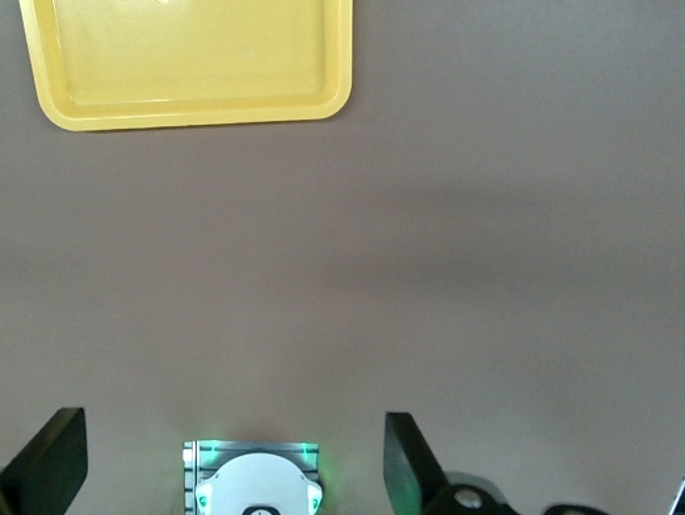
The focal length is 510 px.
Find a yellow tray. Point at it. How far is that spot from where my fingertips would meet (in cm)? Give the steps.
Where the fingertips would meet: at (240, 421), depth ≈ 16.4 cm
Yellow tray: at (163, 22), depth ≈ 53.9 cm
Forward = object depth − fingertip depth = 53.9 − 16.4 = 37.5 cm
Right of the fingertips ≈ -10.7 cm
Down from the fingertips ≈ -28.7 cm
Straight-line distance = √(forward² + right² + down²) = √(37.5² + (-10.7)² + (-28.7)²) = 48.4 cm
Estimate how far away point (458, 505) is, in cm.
10.2
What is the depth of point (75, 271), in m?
0.64
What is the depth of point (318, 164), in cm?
59.9
